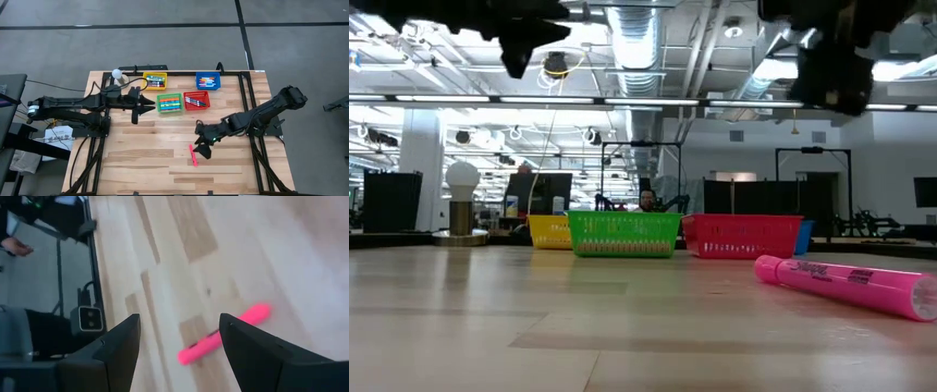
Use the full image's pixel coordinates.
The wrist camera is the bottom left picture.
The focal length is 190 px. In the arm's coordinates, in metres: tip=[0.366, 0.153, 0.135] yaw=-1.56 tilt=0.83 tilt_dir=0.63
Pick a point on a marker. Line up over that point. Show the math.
Marker: at (207, 345)
Where the gripper would land: (235, 331)
Gap right in the picture ≈ -0.030 m
Gap up in the picture ≈ -0.016 m
Picture right, in the arm's axes = (cos(yaw), sin(yaw)) = (cos(-1.56), sin(-1.56)) = (0.011, -1.000)
Picture up, in the arm's axes = (-sin(yaw), cos(yaw)) = (1.000, 0.011)
Move = gap right * picture right + gap up * picture up = -0.030 * (0.011, -1.000) + (-0.016) * (1.000, 0.011) = (-0.016, 0.030) m
Target = tip + move = (0.366, 0.153) + (-0.016, 0.030) = (0.350, 0.183) m
Distance to move = sqrt((-0.016)^2 + 0.030^2) = 0.034 m
Lined up already (within 0.02 m)? 0.034 >= 0.02, so no
